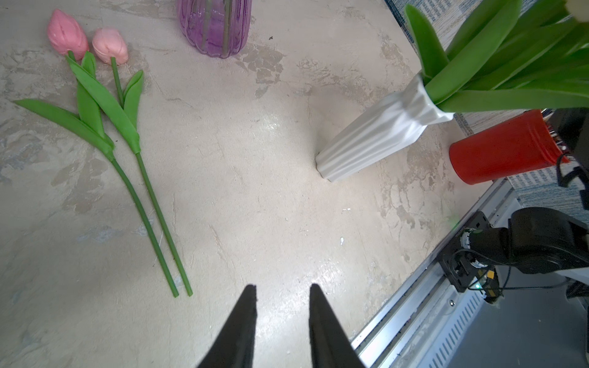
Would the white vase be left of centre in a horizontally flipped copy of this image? Yes.
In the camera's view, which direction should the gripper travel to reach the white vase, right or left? Right.
